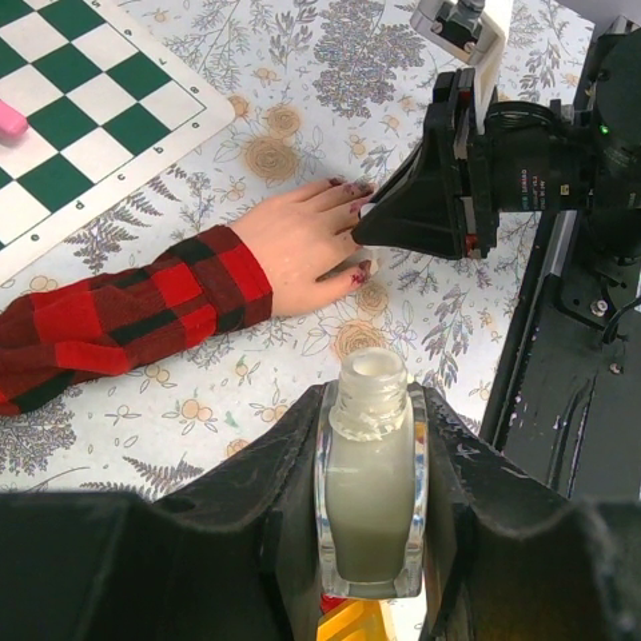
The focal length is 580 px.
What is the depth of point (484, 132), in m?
0.313
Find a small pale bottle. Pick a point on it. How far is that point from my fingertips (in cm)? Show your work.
Where the fingertips would meet: at (373, 399), depth ≈ 14.9 cm
Small pale bottle: at (373, 414), depth ≈ 10.5 cm
Forward = object depth − fingertip depth = 10.5 − 14.9 = -4.4 cm
Right of the fingertips ≈ 0.1 cm
Down from the fingertips ≈ -0.3 cm
Total distance = √(forward² + right² + down²) = √((-4.4)² + 0.1² + (-0.3)²) = 4.4 cm
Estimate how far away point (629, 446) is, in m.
0.463
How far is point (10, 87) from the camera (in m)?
0.426
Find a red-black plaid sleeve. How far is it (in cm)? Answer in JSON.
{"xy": [78, 333], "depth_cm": 33.1}
